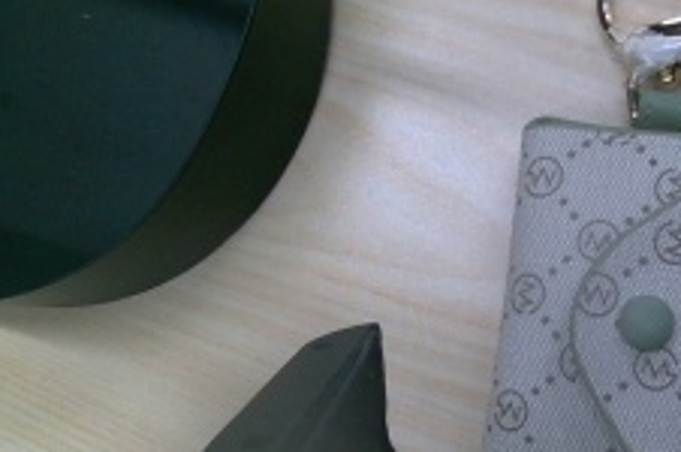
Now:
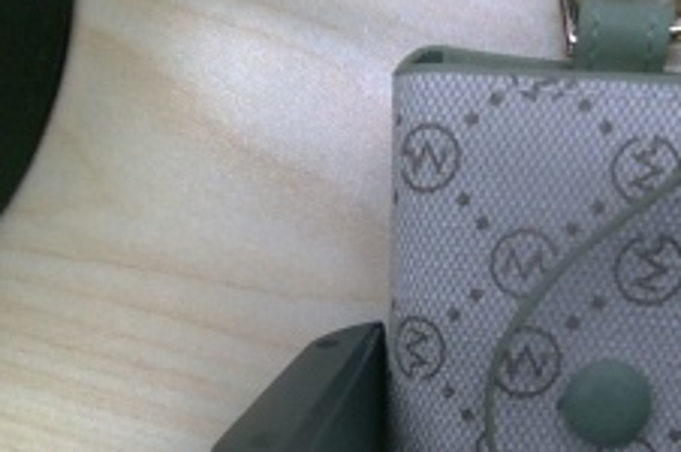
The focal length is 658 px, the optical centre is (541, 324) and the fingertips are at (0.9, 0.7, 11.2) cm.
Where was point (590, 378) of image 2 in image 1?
[636, 307]
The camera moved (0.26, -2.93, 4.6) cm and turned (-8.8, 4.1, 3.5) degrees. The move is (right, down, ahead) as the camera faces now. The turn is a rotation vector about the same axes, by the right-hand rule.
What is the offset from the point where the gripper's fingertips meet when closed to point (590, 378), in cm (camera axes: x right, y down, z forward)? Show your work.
In image 1: (636, 307)
Lens distortion: small
Without the rotation = (636, 307) rotated by (8.8, -4.1, -3.5) degrees = (585, 201)
Shift in y = 201 − 378 = -177 px
Pixels from centre = 201 − 324 = -123 px
Depth = (focal length × move down − pixels from centre × move ahead) ÷ shift = (658 × (-2.93) − (-123) × 4.6) ÷ (-177) = (-1927.94 − (-565.8)) ÷ (-177) = -1362.14 ÷ (-177) = 7.7 cm
Right of the camera = (x − centre x) × depth ÷ focal length = (590 − 541) × 7.7 ÷ 658 = 0.6 cm
Down from the camera = (y − centre y) × depth ÷ focal length = (378 − 324) × 7.7 ÷ 658 = 0.6 cm
From the fingertips = (right, down, depth) − fingertips = (0.6, 0.6, 7.7) − (0.9, 0.7, 11.2) = (-0.3, -0.1, -3.5) cm
Between the fingers? maybe
